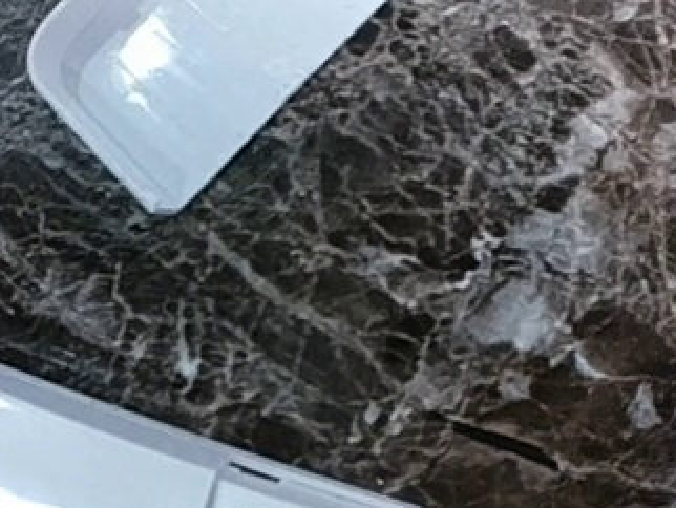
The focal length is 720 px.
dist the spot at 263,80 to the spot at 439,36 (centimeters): 2.8
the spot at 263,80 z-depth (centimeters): 10.8
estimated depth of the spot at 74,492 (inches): 3.7
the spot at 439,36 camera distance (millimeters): 106
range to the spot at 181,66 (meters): 0.109
